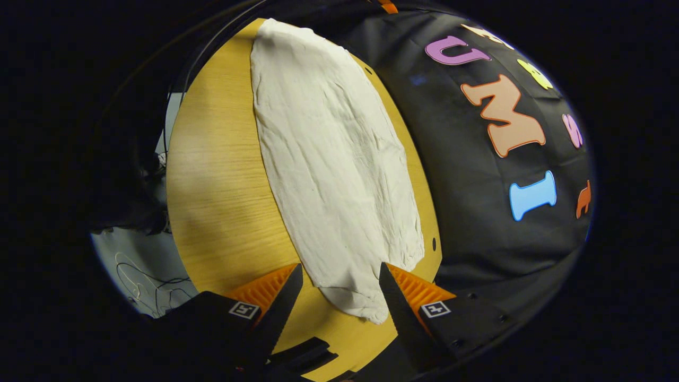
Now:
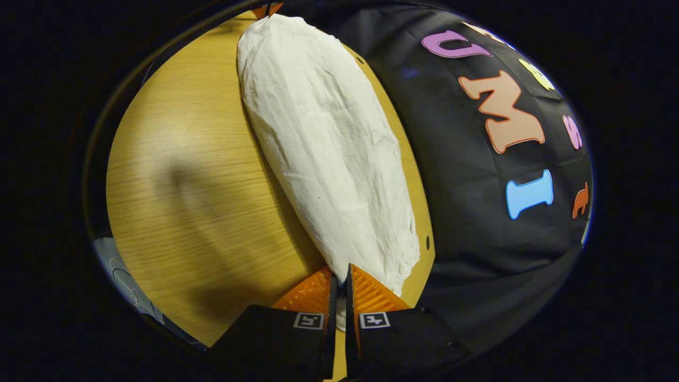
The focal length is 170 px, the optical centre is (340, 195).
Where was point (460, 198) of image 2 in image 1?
[465, 201]
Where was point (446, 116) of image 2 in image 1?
[450, 123]
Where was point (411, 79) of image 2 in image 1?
[417, 89]
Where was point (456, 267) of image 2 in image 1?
[463, 269]
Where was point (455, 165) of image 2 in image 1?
[459, 170]
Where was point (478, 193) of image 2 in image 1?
[482, 196]
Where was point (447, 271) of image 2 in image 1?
[454, 273]
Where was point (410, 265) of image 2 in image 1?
[415, 259]
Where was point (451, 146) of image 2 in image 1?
[455, 152]
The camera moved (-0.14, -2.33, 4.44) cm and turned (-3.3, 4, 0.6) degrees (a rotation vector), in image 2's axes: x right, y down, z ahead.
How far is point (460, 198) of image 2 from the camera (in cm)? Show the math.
Same point in image 1: (465, 201)
Lens distortion: too large to triangulate
Estimated depth ≈ 56.0 cm
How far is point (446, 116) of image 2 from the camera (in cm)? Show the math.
Same point in image 1: (450, 123)
Lens distortion: too large to triangulate
Estimated depth ≈ 51.5 cm
